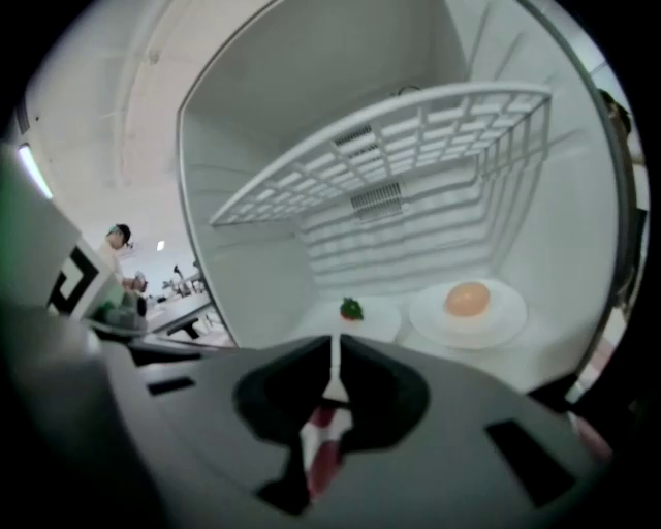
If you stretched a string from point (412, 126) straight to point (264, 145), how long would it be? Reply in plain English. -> ~29.4 cm
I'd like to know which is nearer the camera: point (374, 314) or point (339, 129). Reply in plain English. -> Pretty sure it's point (339, 129).
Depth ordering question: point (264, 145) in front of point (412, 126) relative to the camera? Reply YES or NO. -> NO.
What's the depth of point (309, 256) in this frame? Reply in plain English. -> The depth is 33.5 cm.
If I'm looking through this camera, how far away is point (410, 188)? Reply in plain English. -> About 22.5 cm.
